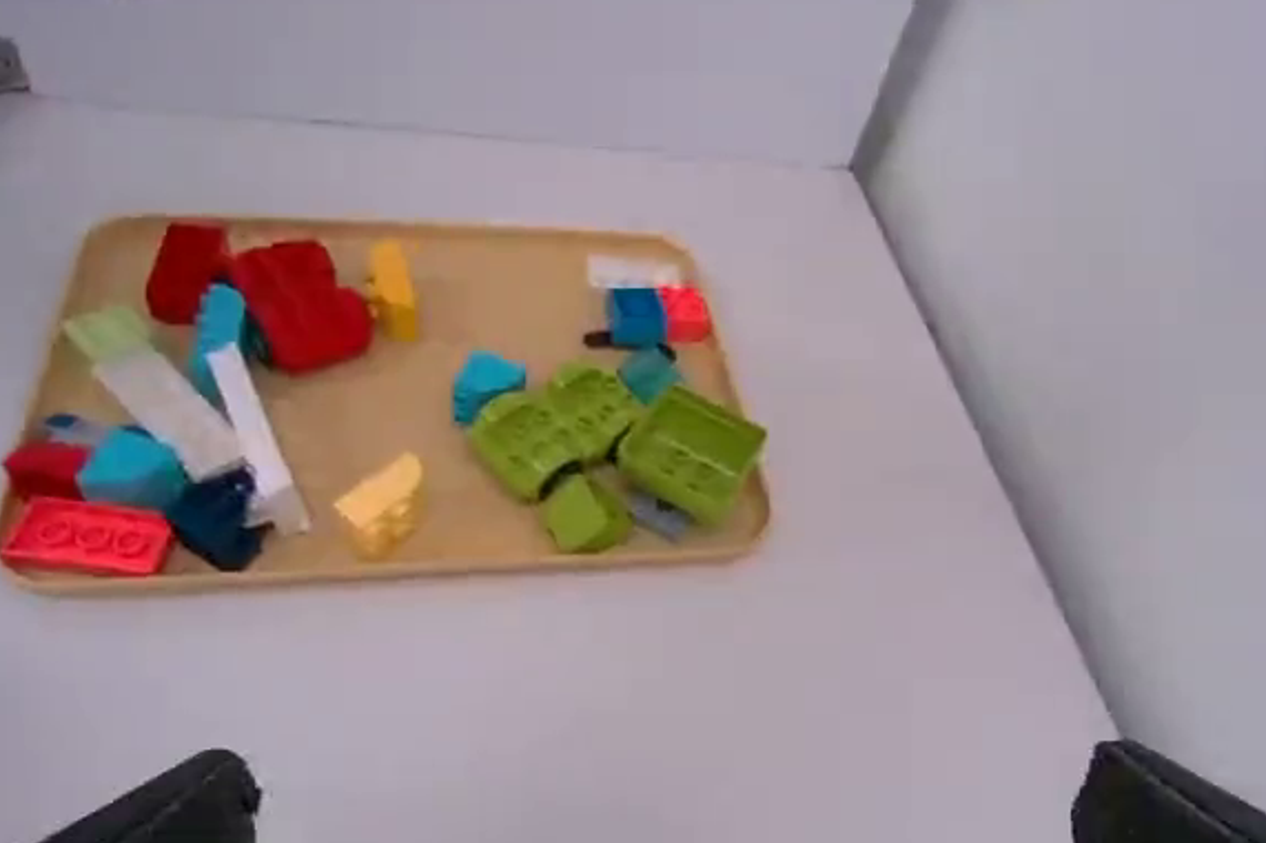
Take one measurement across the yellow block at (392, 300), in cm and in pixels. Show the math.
Real size: about 6.3 cm
Opposite edges: (378, 243), (402, 340)
Size in the image = sqrt((402 - 378)^2 + (340 - 243)^2) = 100 px
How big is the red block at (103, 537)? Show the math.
Real size: about 6.7 cm
Opposite edges: (13, 530), (170, 543)
Size in the image = sqrt((170 - 13)^2 + (543 - 530)^2) = 158 px
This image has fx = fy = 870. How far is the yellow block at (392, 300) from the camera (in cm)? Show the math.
Distance = focal length * real size / size in the image = 870 * 6.3 / 100 = 54.8 cm
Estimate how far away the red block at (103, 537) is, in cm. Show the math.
Distance = focal length * real size / size in the image = 870 * 6.7 / 158 = 36.9 cm
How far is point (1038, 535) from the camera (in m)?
0.56
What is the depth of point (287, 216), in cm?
55.6
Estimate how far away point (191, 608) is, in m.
0.40
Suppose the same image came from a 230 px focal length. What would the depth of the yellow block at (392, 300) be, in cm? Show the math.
Distance = focal length * real size / size in the image = 230 * 6.3 / 100 = 14.5 cm
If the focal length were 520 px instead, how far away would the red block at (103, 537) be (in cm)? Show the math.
Distance = focal length * real size / size in the image = 520 * 6.7 / 158 = 22.1 cm
